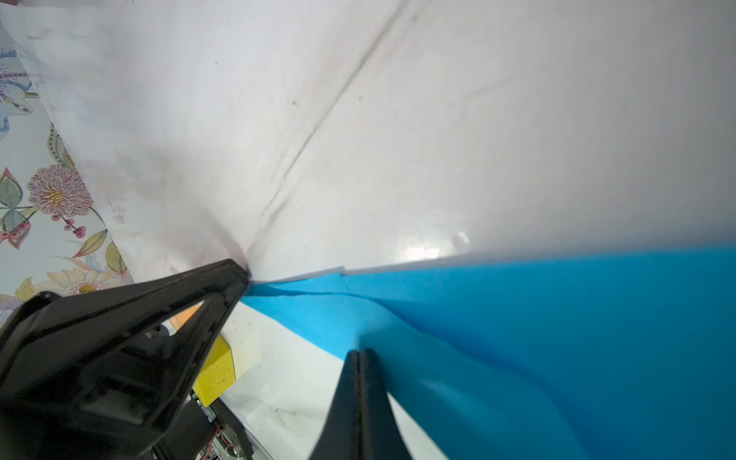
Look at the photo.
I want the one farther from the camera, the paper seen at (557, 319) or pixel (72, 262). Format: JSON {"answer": "pixel (72, 262)"}
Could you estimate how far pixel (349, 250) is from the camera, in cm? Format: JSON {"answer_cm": 8}
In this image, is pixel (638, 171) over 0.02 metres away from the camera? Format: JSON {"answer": true}
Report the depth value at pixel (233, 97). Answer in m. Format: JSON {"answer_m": 0.09}
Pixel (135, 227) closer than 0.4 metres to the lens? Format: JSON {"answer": true}
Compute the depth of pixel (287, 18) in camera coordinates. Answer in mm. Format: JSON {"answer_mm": 63}
